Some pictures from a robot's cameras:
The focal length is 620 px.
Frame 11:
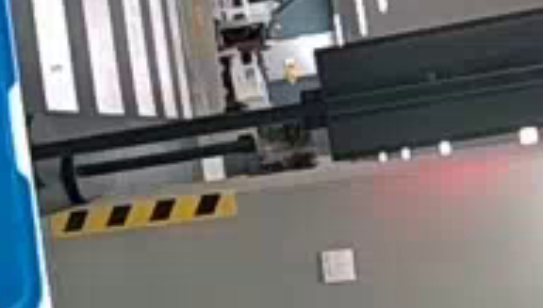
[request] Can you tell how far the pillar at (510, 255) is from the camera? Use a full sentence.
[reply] The camera is separated from the pillar at (510, 255) by 249 cm.
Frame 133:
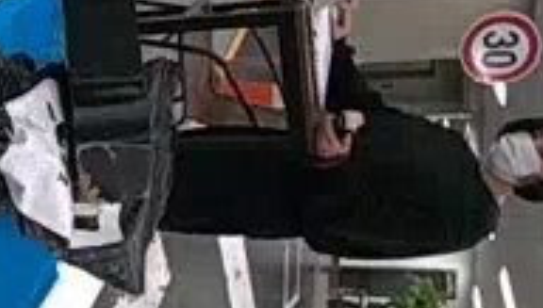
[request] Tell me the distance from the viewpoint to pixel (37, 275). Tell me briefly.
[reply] Pixel (37, 275) has a depth from the camera of 53 cm.
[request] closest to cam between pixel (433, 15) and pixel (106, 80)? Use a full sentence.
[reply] Comparing pixel (433, 15) with pixel (106, 80), the nearer to the camera is pixel (106, 80).
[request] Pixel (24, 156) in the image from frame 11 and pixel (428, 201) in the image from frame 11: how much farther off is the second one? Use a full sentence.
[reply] Compared with pixel (24, 156) in the image from frame 11, pixel (428, 201) in the image from frame 11 is farther from the lens by 179 cm.
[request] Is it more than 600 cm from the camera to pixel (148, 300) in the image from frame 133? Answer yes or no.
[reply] No
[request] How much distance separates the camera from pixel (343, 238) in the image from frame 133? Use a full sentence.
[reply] From where the picture was taken, pixel (343, 238) in the image from frame 133 is about 157 cm away.
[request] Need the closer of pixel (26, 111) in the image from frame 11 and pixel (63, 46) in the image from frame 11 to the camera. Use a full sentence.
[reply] Of the two, pixel (26, 111) in the image from frame 11 and pixel (63, 46) in the image from frame 11, the one nearest the camera is pixel (26, 111) in the image from frame 11.
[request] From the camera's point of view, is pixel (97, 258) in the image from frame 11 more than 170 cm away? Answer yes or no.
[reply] Yes
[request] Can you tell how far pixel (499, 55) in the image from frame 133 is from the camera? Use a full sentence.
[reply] The depth of pixel (499, 55) in the image from frame 133 is 353 cm.
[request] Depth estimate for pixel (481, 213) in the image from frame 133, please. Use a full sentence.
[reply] From the lens, pixel (481, 213) in the image from frame 133 is about 159 cm away.
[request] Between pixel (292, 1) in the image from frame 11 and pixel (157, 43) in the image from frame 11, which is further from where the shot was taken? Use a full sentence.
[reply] When pixel (157, 43) in the image from frame 11 and pixel (292, 1) in the image from frame 11 are compared by camera distance, the farther is pixel (292, 1) in the image from frame 11.
